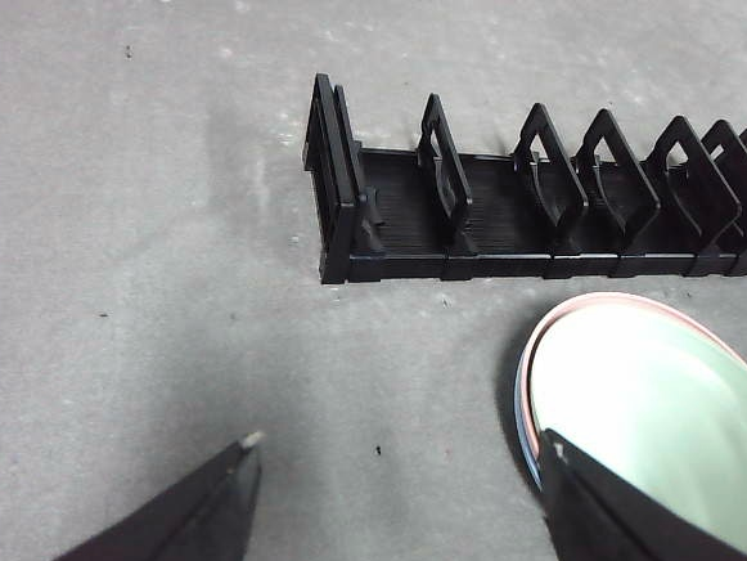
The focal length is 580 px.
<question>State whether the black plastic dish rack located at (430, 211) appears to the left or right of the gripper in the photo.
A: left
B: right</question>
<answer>B</answer>
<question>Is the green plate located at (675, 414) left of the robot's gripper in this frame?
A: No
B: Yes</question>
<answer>A</answer>
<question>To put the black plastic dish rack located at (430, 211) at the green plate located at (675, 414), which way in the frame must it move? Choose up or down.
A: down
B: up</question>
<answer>A</answer>
